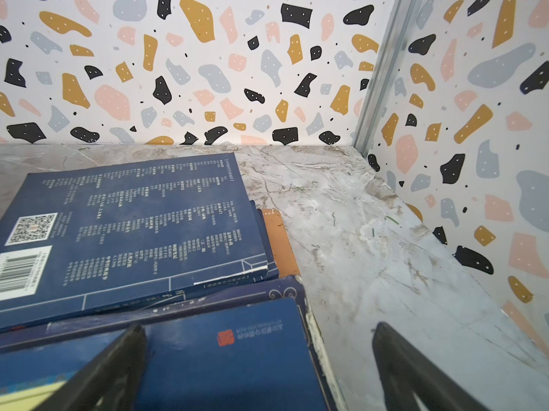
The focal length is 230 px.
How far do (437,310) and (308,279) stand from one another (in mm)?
121

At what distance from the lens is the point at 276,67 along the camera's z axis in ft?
1.387

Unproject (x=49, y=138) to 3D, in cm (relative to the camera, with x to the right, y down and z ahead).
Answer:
(-43.3, -12.1, 41.4)

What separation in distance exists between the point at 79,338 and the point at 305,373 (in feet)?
0.366

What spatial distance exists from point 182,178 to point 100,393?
0.537ft

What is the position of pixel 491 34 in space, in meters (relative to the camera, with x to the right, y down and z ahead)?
(0.263, -0.194, 0.297)

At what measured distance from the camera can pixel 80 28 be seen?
33.7cm

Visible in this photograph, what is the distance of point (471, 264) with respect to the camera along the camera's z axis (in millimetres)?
322

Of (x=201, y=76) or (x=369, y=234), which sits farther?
(x=201, y=76)

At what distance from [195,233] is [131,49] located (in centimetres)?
37.0

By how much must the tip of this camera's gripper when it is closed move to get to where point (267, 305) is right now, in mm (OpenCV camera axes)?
(2, -4, 20)

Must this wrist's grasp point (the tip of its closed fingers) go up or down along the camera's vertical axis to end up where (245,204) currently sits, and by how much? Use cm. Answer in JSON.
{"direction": "up", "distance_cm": 5.1}

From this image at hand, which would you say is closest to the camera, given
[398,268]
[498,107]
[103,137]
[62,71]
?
[398,268]

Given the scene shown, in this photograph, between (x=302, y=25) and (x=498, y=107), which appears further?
(x=302, y=25)

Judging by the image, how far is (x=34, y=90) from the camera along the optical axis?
14.51 inches

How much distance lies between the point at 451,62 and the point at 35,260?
0.509 meters

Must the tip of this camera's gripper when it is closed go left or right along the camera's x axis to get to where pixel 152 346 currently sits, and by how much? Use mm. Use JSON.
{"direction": "left", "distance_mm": 48}

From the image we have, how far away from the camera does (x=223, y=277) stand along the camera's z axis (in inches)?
6.09

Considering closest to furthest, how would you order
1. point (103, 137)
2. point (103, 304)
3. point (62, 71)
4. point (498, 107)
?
point (103, 304)
point (498, 107)
point (62, 71)
point (103, 137)

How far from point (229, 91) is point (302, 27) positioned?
0.161 meters

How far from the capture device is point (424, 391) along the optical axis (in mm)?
71

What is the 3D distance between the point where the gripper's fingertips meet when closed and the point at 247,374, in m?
0.019

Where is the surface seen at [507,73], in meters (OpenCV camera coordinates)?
(0.268, -0.142, 0.283)

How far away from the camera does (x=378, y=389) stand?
0.554ft

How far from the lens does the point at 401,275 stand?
0.252 meters

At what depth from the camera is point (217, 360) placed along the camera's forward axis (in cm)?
10.0

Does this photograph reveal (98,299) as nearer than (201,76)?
Yes
